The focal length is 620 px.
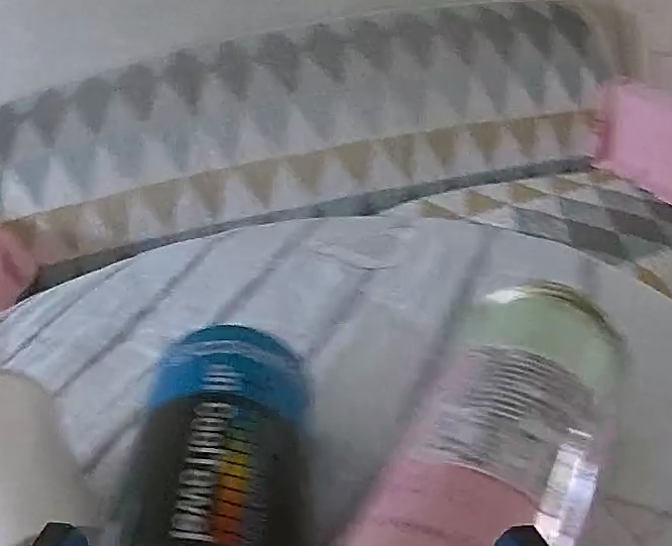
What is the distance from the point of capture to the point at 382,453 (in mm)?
233

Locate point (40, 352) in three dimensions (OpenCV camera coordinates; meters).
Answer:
(-0.177, 0.044, 0.342)

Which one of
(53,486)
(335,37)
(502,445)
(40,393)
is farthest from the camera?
(335,37)

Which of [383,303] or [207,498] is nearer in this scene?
[207,498]

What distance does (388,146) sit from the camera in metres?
1.32

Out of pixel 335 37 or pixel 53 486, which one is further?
pixel 335 37

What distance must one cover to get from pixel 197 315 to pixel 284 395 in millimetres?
160

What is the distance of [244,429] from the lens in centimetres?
18.0

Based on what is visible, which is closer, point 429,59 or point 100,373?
point 100,373

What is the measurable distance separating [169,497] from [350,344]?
16.0 centimetres

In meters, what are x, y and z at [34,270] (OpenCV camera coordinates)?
(-0.624, -0.020, 1.193)

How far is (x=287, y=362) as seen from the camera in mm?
220

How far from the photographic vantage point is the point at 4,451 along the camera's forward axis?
183 millimetres

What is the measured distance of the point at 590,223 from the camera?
1.15 m

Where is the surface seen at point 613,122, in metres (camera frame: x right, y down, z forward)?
(0.665, -0.379, 1.365)

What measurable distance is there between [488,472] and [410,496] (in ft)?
0.07

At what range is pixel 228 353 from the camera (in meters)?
0.21

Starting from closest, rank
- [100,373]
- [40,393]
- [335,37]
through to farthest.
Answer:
[40,393] < [100,373] < [335,37]

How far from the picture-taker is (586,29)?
1.40 meters

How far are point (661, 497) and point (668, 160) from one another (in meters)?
1.22

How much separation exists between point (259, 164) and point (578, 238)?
2.120 ft

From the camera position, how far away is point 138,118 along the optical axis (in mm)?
1209

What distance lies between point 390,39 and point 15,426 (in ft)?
4.20
